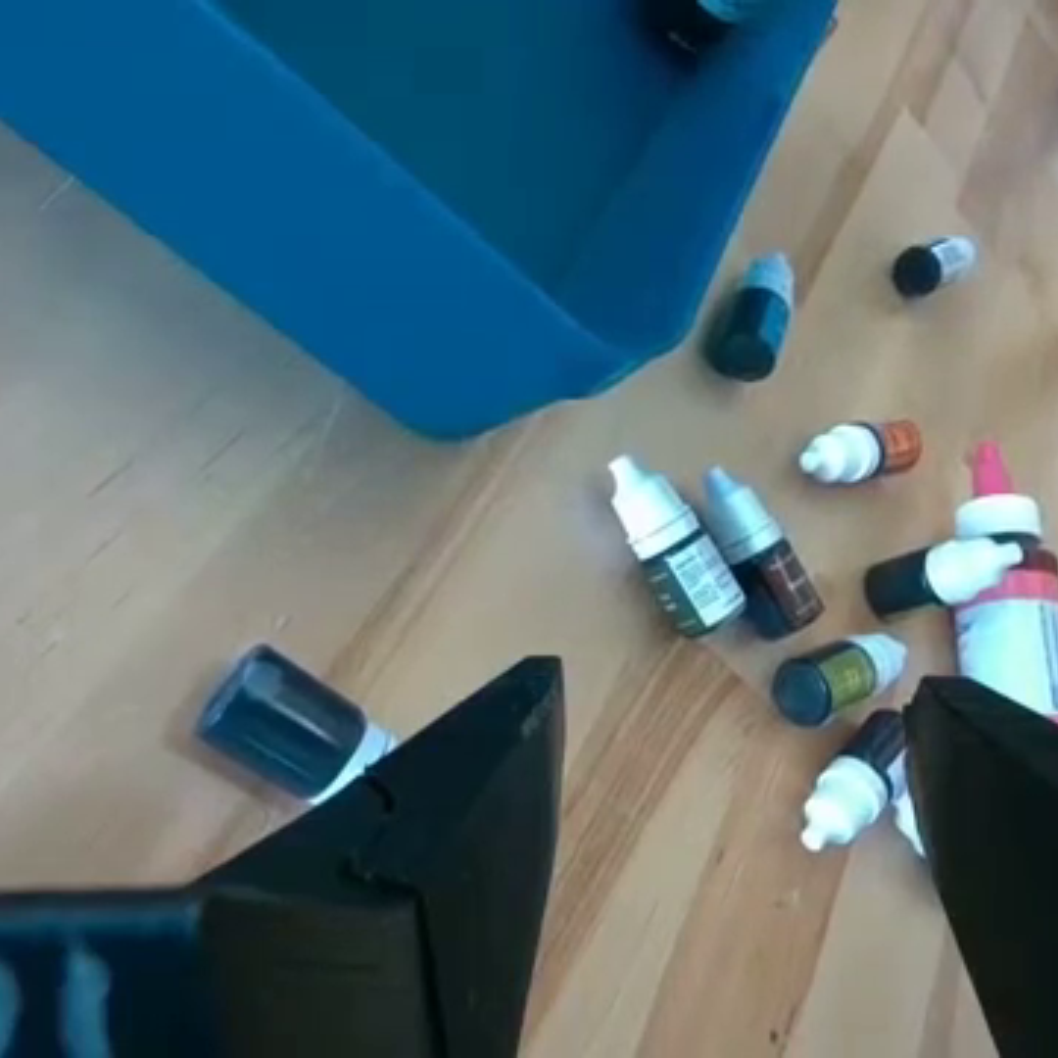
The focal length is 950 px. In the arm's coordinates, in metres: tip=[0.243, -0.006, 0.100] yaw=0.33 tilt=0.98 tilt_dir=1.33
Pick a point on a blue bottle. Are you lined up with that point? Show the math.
Blue bottle: pixel (283, 721)
Going straight down, the gripper lands at: (359, 818)
Error right in the image ~ -0.023 m
Error up in the image ~ 0.013 m
Image right, in the arm's axes = (cos(yaw), sin(yaw)) = (cos(0.33), sin(0.33)) = (0.946, 0.324)
Image up, in the arm's axes = (-sin(yaw), cos(yaw)) = (-0.324, 0.946)
Move = error right * image right + error up * image up = -0.023 * (0.946, 0.324) + 0.013 * (-0.324, 0.946) = (-0.026, 0.005) m
New position = tip + move = (0.243, -0.006) + (-0.026, 0.005) = (0.217, -0.001) m
Distance to move = sqrt((-0.026)**2 + 0.005**2) = 0.026 m
Lined up (within 0.02 m)? 0.026 >= 0.02, so no
